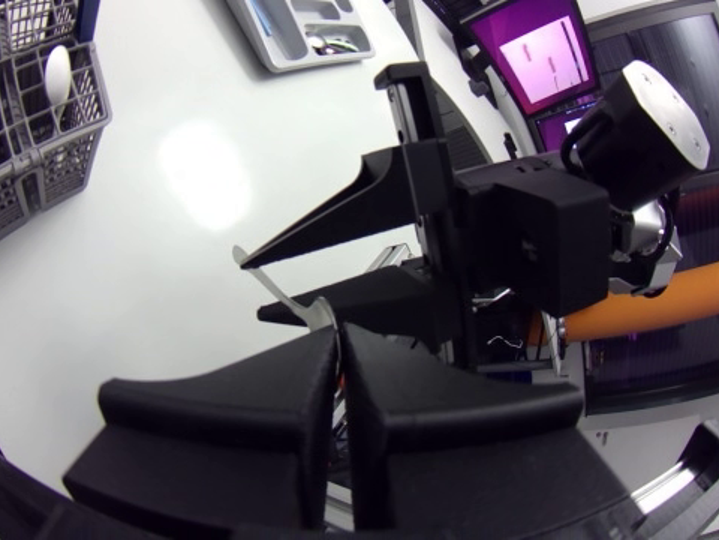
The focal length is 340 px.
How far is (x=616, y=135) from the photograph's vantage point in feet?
0.35

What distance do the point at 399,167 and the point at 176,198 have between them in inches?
9.70

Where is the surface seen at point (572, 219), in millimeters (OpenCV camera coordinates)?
(68, -15, 92)

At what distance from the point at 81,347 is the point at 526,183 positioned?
31.2cm

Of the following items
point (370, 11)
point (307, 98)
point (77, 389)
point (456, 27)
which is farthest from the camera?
point (456, 27)

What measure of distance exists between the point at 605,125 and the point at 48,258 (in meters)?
0.37

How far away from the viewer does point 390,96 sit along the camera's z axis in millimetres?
145

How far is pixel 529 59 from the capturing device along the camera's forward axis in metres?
1.03

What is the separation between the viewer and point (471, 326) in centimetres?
16.5

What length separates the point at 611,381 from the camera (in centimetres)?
250.3

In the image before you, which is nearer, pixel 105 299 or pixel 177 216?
pixel 105 299

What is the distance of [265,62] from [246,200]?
183 millimetres

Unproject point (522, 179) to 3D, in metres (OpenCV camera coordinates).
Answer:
(0.066, -0.035, 0.122)

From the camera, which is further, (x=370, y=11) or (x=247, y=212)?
(x=370, y=11)

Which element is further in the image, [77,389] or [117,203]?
[117,203]

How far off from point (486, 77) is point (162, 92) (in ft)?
4.88

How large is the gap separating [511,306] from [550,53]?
1221 millimetres

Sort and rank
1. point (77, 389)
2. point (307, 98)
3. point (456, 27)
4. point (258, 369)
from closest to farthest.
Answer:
point (258, 369), point (77, 389), point (307, 98), point (456, 27)

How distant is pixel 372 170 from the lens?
141mm

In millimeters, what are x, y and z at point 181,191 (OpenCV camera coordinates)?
(-170, -73, 287)

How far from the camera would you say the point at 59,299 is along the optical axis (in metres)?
0.19

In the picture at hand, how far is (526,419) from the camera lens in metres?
0.04

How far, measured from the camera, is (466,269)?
0.15 m
